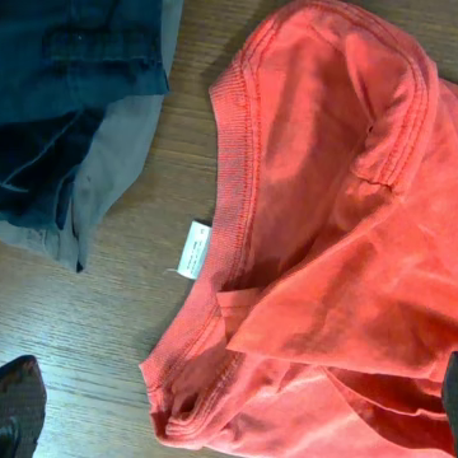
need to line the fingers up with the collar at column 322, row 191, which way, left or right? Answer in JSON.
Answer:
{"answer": "right"}
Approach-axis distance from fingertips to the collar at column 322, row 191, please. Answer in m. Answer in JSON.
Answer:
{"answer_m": 0.133}
